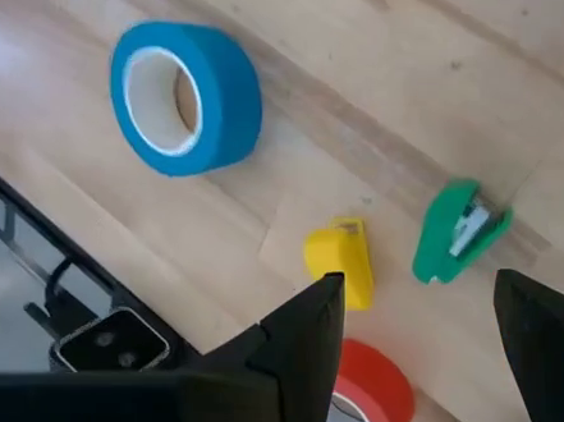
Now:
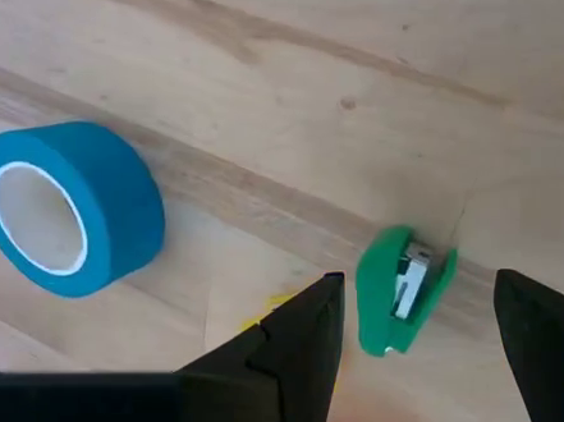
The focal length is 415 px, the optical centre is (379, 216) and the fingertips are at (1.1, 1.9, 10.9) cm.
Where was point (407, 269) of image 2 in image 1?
[470, 214]
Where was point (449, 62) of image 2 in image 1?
[553, 50]
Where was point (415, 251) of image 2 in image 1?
[481, 201]
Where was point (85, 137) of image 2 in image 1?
[214, 40]
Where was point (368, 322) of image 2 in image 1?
[424, 253]
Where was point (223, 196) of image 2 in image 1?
[317, 119]
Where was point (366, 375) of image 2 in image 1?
[407, 297]
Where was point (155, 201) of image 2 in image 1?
[258, 110]
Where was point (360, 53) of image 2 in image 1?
[478, 24]
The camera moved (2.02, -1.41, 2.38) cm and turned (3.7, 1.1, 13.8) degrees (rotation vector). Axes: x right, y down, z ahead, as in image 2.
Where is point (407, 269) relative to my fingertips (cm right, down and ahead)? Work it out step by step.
In image 1: (470, 214)
Lens distortion: small
Without the rotation = (470, 214) rotated by (-3.7, -1.1, -13.8) degrees = (462, 220)
Disparity in x = 462 - 407 = 55 px
Pixels from centre = 462 - 379 = 83 px
Depth = (focal length * move right - pixels from centre * move ahead) / disparity = (415 * 2.02 - 83 * 2.38) / 55 = (838.3 - 197.54) / 55 = 640.76 / 55 = 11.7 cm
Right of the camera = (x - centre x) * depth / focal length = (407 - 379) * 11.7 / 415 = 0.8 cm
Down from the camera = (y - centre y) * depth / focal length = (269 - 216) * 11.7 / 415 = 1.5 cm
Offset = (right, down, depth) - fingertips = (0.8, 1.5, 11.7) - (1.1, 1.9, 10.9) = (-0.3, -0.4, 0.8) cm
Between the fingers? maybe
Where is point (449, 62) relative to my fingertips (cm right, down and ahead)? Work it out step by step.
In image 1: (553, 50)
Lens distortion: small
Without the rotation = (553, 50) rotated by (-3.7, -1.1, -13.8) degrees = (500, 47)
Disparity in x = 500 - 449 = 51 px
Pixels from centre = 500 - 379 = 121 px
Depth = (focal length * move right - pixels from centre * move ahead) / disparity = (415 * 2.02 - 121 * 2.38) / 51 = (838.3 - 287.98) / 51 = 550.32 / 51 = 10.8 cm
Right of the camera = (x - centre x) * depth / focal length = (449 - 379) * 10.8 / 415 = 1.8 cm
Down from the camera = (y - centre y) * depth / focal length = (62 - 216) * 10.8 / 415 = -4.0 cm
Offset = (right, down, depth) - fingertips = (1.8, -4.0, 10.8) - (1.1, 1.9, 10.9) = (0.7, -5.9, -0.1) cm
Between the fingers? no
